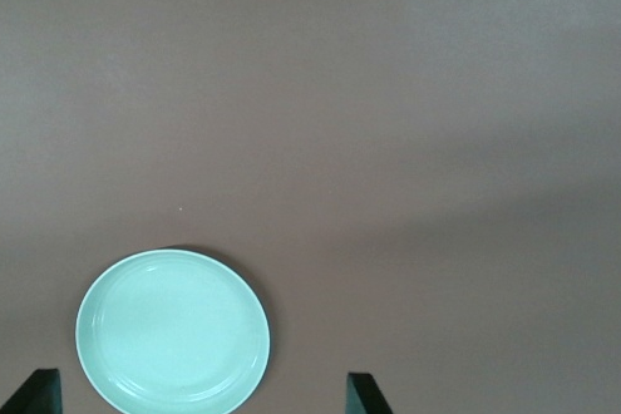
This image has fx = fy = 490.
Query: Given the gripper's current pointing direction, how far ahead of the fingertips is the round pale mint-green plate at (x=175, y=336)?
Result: Something like 337 millimeters.
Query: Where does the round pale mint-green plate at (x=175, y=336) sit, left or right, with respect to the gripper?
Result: My answer: left.
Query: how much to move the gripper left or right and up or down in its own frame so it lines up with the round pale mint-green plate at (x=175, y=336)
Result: Move the gripper 55 millimeters left and 118 millimeters down.
